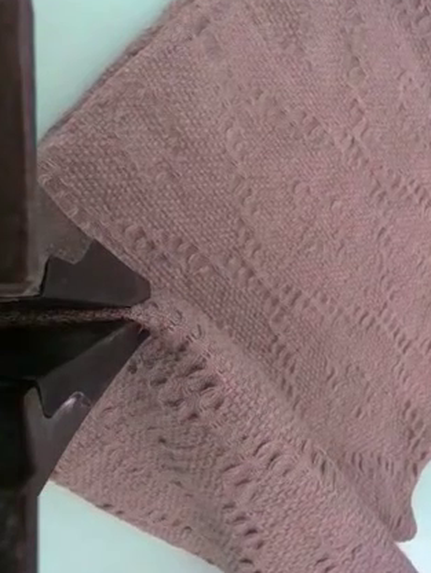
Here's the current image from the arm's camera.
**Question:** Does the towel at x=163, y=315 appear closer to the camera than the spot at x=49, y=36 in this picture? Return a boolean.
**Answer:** True

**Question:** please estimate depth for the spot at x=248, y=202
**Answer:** 172 mm.

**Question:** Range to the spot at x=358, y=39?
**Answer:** 185 mm.

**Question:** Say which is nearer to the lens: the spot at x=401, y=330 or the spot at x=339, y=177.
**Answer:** The spot at x=339, y=177.

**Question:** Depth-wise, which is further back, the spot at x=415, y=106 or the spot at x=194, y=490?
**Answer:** The spot at x=415, y=106.

